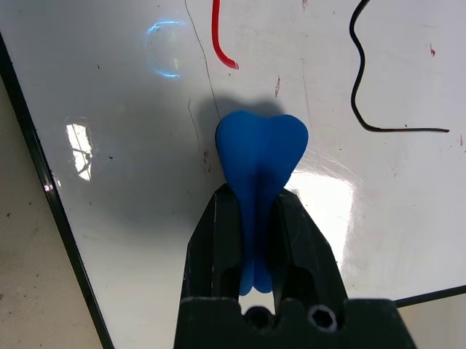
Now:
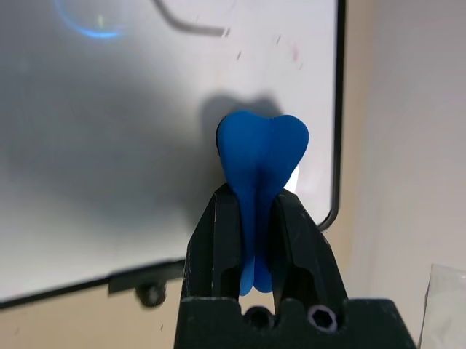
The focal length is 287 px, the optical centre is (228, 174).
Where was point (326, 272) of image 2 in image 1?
on the gripper
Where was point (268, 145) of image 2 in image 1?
moved
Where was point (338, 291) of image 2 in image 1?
on the gripper
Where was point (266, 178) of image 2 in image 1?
moved
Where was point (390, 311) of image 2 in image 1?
on the gripper
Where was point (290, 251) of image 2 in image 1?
on the gripper
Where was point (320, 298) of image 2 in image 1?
on the gripper
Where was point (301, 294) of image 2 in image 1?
on the gripper
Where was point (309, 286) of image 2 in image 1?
on the gripper
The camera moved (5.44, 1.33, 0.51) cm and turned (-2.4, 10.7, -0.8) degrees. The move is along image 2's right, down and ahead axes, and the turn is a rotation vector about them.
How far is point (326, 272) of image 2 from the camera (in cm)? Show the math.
In image 1: it moves with the camera, so can't triangulate
Depth by eye ≈ 7.9 cm
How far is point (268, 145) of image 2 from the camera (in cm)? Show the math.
In image 1: it moved, so can't triangulate
Depth by eye ≈ 11.3 cm
